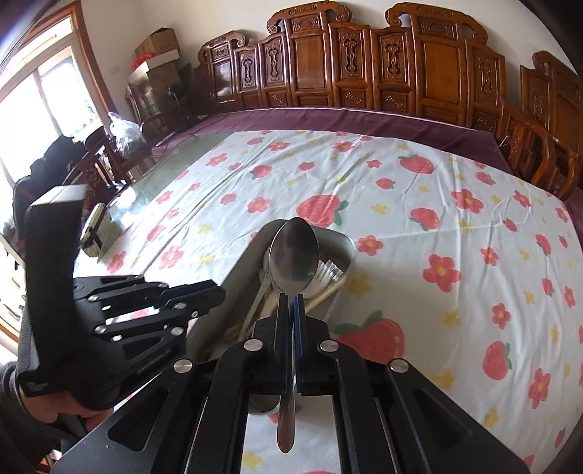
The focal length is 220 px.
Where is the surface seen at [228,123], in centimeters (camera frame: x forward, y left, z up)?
(117.4, 37.2, 73.8)

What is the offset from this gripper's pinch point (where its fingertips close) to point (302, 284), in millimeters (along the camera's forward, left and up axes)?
(1, -6, 14)

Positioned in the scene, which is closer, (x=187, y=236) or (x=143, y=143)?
(x=187, y=236)

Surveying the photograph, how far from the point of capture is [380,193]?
14.06 inches

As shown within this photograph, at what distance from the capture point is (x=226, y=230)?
14.73 inches

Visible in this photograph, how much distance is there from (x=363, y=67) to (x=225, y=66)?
3.239 ft

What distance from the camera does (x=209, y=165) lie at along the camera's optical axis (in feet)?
1.86

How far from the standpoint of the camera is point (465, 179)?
1.116 feet

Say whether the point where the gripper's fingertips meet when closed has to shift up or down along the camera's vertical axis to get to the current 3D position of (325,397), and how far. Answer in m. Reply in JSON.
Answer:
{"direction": "down", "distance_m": 0.116}

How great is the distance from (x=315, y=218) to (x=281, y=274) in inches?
9.14

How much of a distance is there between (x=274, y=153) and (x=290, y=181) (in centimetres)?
14.4

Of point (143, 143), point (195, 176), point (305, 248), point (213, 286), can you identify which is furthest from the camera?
point (143, 143)

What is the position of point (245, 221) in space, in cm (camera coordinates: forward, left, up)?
(37.8, 7.7, 4.1)

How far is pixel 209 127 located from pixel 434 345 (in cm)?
150.6

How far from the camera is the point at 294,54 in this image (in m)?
0.94

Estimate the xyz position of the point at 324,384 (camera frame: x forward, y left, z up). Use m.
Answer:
(0.066, -0.012, -0.047)

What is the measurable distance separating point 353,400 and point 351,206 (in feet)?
1.07

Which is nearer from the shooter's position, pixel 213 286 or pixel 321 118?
pixel 213 286

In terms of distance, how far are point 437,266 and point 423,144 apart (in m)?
0.62

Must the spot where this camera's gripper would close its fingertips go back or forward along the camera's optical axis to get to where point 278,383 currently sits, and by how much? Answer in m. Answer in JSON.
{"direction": "back", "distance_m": 0.063}

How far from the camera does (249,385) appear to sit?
6.5 centimetres

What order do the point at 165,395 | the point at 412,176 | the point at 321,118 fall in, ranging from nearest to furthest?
the point at 165,395, the point at 412,176, the point at 321,118

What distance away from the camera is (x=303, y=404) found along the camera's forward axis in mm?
187

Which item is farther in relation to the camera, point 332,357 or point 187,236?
point 187,236

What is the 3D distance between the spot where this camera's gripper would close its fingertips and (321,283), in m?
0.13

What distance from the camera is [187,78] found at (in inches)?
53.92

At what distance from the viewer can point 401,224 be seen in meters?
0.31
